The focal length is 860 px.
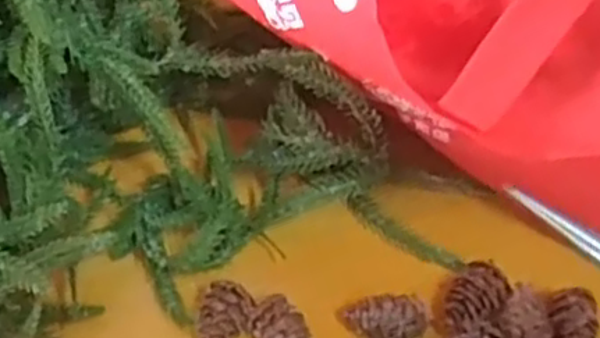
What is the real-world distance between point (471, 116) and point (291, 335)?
0.425 ft

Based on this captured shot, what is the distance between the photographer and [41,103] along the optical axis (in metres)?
0.368

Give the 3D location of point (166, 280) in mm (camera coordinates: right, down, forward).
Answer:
(-63, 52, 403)

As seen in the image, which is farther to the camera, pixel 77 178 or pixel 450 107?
pixel 77 178

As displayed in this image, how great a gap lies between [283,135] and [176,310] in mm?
95

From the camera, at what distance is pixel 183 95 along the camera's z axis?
459 mm

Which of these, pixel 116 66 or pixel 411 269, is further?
pixel 411 269

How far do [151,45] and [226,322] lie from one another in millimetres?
138

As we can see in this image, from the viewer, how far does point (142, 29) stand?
0.414 m

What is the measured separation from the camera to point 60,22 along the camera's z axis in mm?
389

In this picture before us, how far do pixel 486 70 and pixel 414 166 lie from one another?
0.428 feet

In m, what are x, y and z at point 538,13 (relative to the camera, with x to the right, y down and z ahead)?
(0.080, -0.053, 0.300)

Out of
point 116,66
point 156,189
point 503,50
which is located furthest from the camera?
point 156,189

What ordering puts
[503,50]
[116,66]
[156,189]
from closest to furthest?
[503,50] → [116,66] → [156,189]

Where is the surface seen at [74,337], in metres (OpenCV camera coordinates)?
(-0.103, 0.077, 0.390)

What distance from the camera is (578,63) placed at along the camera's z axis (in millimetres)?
333

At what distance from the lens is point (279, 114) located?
394mm

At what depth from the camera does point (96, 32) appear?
39.4cm

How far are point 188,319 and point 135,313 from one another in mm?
26

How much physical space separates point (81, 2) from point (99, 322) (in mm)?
151

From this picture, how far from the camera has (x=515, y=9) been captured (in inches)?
11.79

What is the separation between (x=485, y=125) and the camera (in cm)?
32.0

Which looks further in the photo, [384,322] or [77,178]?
[77,178]
